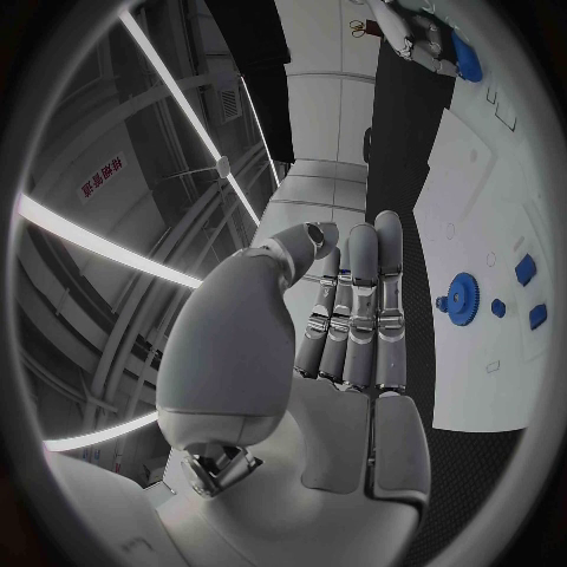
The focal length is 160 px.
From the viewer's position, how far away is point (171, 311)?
1845 mm

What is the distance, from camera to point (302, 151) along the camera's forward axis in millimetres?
2064

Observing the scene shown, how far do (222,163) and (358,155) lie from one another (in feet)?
5.727

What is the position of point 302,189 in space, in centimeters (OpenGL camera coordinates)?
(24.7, 109.4, -216.7)

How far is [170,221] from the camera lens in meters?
2.013

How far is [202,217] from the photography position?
6.703ft

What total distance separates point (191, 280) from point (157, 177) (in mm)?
1604

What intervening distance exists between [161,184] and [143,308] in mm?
1497

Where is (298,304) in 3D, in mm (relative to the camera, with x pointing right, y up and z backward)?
(94, -123, -1219)

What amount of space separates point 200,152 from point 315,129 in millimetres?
2005

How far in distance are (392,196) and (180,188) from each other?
2.876 metres

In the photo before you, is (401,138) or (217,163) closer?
(401,138)

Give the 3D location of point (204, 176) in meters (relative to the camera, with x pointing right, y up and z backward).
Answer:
(-1.326, 1.410, -2.218)

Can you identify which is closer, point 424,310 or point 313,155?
point 424,310

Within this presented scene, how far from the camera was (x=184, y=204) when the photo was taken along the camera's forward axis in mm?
2237

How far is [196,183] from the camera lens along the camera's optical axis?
2177 mm

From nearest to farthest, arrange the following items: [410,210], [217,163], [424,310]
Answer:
[424,310] < [410,210] < [217,163]

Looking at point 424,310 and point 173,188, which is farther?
point 173,188

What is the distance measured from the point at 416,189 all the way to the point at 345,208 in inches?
70.50

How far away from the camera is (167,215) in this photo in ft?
6.423

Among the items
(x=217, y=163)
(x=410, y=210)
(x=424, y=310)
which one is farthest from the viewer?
(x=217, y=163)

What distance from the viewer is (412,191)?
0.321m

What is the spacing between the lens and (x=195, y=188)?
2.129 metres
